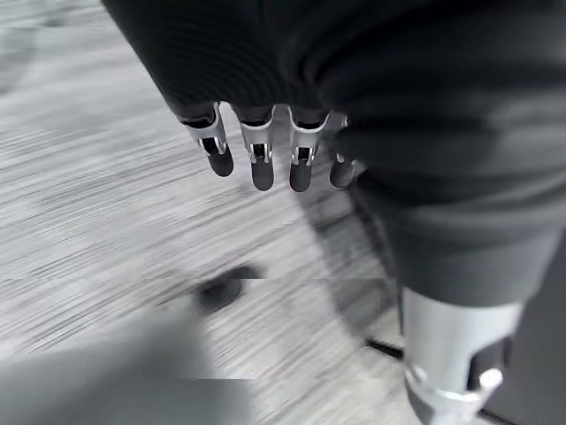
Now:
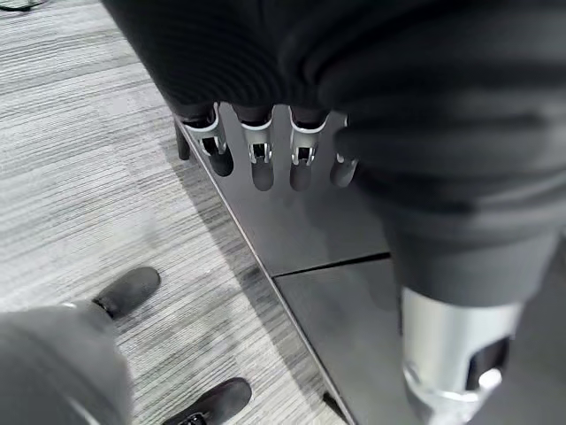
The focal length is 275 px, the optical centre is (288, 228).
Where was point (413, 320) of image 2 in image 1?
on the gripper
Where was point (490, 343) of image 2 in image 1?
on the gripper
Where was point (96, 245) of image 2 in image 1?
[179, 190]
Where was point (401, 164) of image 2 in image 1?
on the gripper
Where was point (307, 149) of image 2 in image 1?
on the gripper
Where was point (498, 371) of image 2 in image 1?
on the gripper
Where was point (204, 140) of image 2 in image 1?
on the gripper
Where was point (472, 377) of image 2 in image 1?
on the gripper
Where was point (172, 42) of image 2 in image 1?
on the gripper
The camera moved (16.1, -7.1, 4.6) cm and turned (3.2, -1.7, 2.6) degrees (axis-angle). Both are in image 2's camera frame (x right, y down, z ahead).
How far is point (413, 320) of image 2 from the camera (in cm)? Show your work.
Match in image 1: it moves with the camera, so can't triangulate
Depth ≈ 8.4 cm
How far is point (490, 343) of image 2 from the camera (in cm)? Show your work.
Match in image 1: it moves with the camera, so can't triangulate
Depth ≈ 7.6 cm
